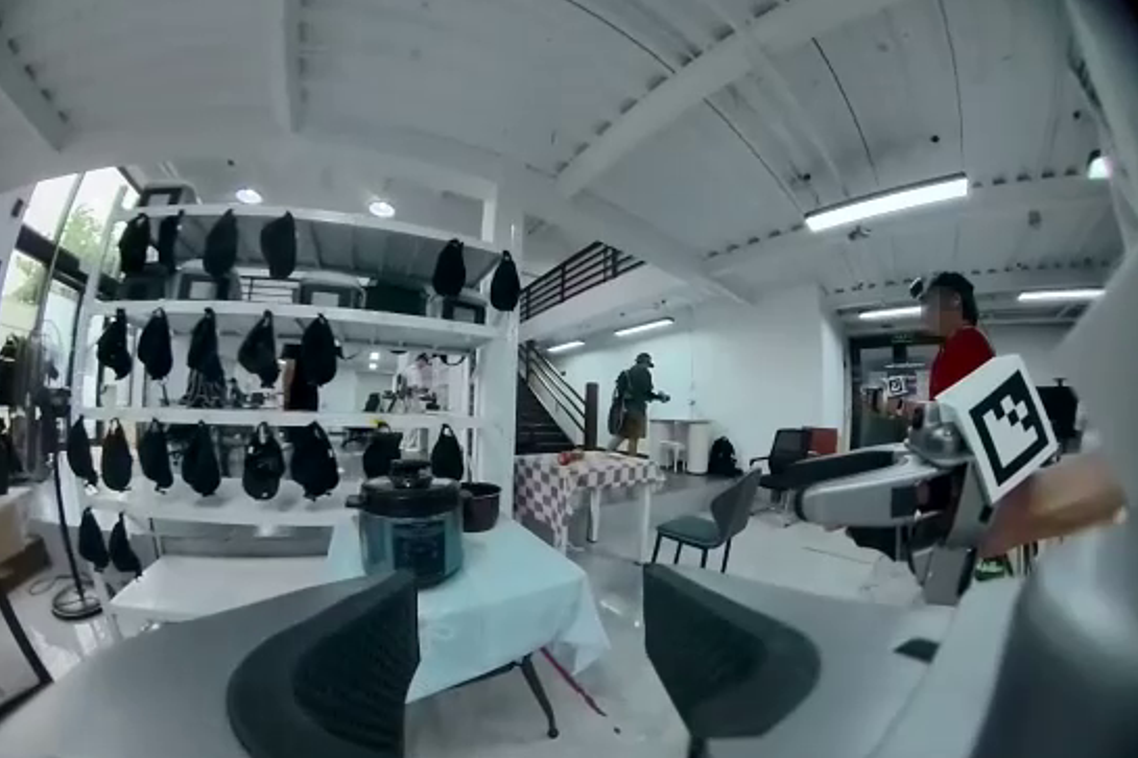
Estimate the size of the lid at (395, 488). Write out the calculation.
Real size ≈ 22.1 cm
Opposite edges: (362, 488), (458, 488)
Size in the image = 458 - 362 = 96 px
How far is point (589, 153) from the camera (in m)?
1.782
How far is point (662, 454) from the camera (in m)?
4.481
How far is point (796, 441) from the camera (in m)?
2.991
